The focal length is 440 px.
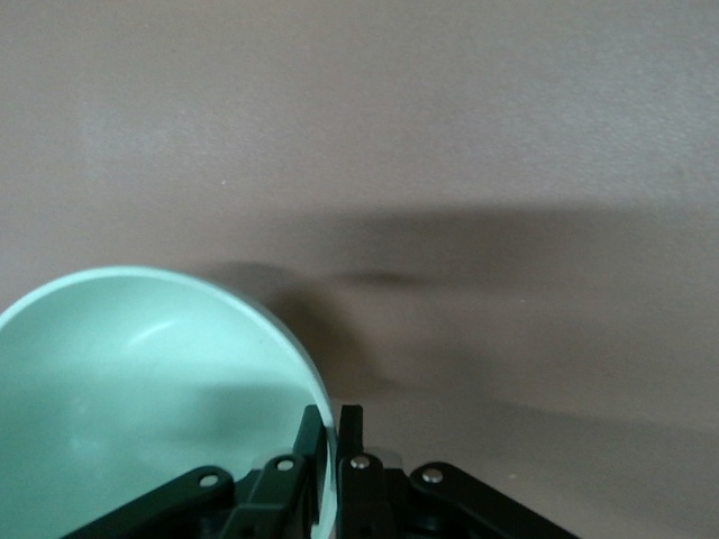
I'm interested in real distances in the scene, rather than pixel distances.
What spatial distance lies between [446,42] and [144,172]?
0.523ft

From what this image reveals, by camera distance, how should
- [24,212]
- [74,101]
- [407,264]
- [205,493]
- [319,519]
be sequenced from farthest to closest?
[24,212], [74,101], [407,264], [319,519], [205,493]

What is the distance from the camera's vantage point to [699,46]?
0.414 ft

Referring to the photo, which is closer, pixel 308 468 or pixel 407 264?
pixel 308 468

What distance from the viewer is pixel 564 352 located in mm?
156

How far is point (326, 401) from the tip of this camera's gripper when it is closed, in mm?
27

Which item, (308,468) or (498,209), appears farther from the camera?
(498,209)

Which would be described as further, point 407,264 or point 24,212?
point 24,212

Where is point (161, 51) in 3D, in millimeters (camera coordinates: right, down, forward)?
(-95, -104, 203)

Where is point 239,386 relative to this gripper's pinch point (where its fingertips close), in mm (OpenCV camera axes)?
(-41, -10, 21)

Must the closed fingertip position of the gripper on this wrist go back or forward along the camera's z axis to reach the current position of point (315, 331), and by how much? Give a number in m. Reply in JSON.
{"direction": "forward", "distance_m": 0.033}

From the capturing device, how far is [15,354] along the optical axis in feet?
0.486

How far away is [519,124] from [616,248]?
0.053m

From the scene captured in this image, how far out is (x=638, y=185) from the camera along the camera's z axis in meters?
0.138

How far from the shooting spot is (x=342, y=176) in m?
0.178

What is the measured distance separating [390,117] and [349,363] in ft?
0.342

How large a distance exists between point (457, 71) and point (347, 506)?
14.1 centimetres

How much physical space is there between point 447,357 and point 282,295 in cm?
7.9

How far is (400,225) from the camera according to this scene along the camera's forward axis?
0.172 m

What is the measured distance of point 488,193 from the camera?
0.157m

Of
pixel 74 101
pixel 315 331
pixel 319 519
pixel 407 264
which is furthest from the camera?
pixel 74 101

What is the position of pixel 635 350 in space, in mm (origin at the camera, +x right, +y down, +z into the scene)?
(93, 27, 146)

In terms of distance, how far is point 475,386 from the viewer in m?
0.171

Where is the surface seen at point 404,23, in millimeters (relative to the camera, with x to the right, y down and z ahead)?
(16, -91, 158)

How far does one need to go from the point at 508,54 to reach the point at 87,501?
22.7 cm

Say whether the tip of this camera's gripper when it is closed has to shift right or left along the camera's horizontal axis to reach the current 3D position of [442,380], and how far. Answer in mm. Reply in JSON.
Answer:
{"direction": "right", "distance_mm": 43}

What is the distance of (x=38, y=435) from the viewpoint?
159 millimetres
